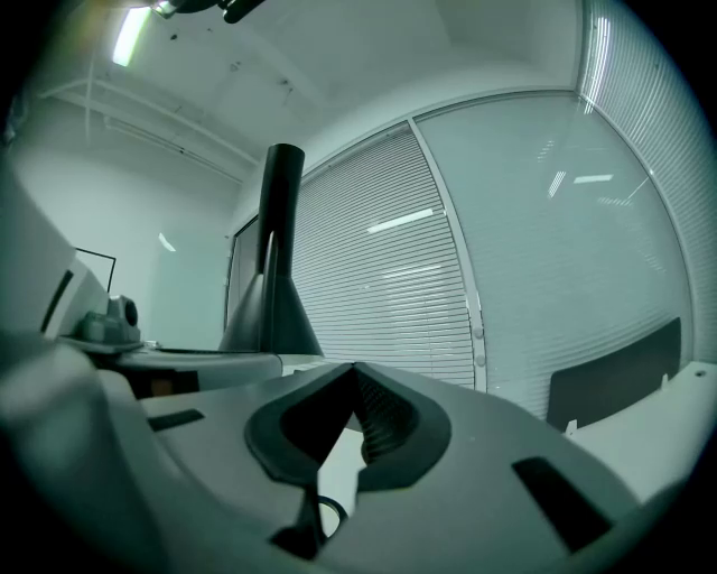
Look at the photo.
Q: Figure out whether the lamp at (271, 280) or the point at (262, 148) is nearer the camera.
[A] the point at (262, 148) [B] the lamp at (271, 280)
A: B
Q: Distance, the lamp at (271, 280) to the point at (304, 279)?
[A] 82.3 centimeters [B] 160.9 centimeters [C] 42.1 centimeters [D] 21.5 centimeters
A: A
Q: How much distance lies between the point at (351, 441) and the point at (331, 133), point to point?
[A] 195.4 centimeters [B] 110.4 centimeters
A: A
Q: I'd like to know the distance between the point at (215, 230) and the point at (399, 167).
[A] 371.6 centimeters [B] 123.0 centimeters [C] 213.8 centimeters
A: C
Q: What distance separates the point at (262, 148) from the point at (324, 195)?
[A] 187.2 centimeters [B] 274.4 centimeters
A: A
